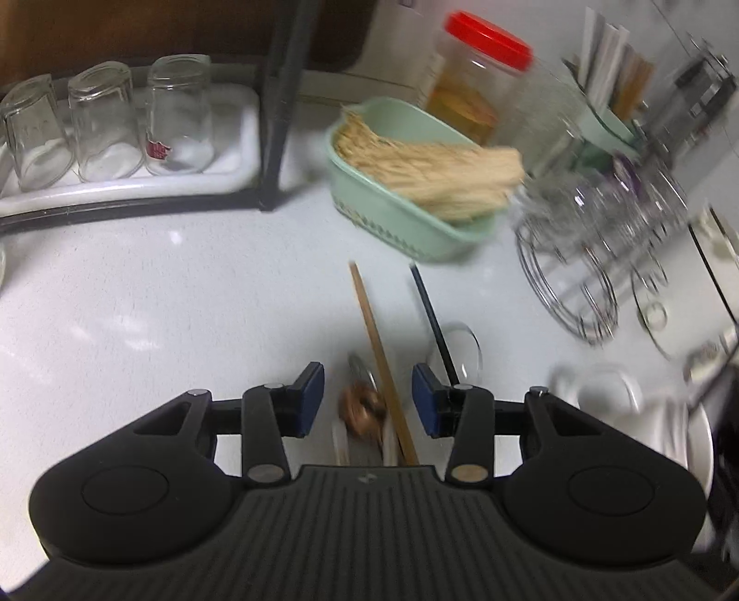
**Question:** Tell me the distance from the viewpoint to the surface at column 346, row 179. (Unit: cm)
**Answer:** Roughly 22.4 centimeters

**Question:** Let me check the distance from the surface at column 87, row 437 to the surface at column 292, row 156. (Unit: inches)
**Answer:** Roughly 10.8 inches

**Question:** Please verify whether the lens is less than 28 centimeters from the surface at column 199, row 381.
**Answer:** Yes

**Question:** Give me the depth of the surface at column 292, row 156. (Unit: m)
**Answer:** Roughly 0.294 meters

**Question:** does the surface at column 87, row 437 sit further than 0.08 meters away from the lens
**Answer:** Yes

